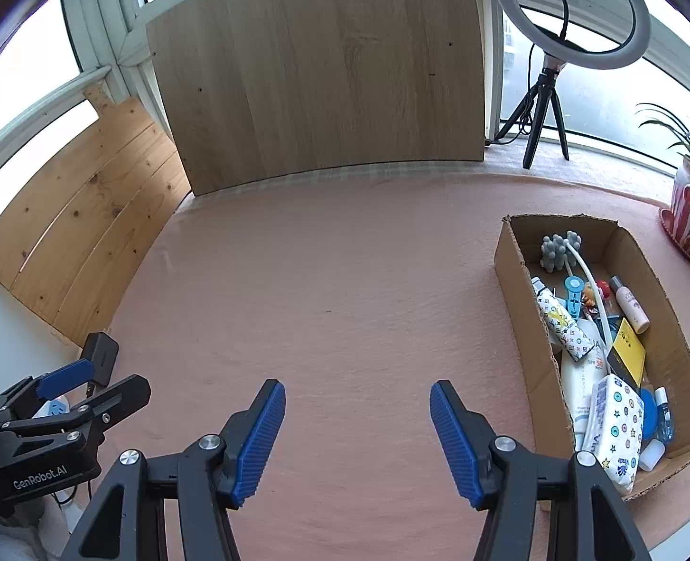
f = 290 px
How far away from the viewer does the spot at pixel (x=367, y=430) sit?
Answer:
20.8 centimetres
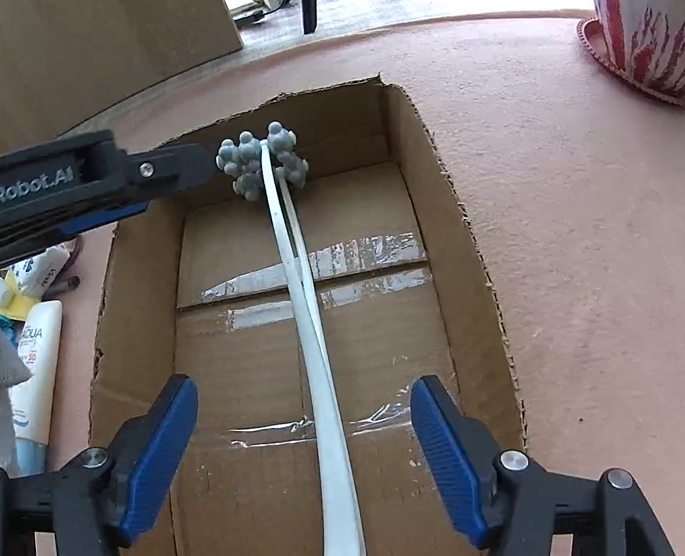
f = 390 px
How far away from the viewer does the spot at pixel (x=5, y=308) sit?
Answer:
25.5 centimetres
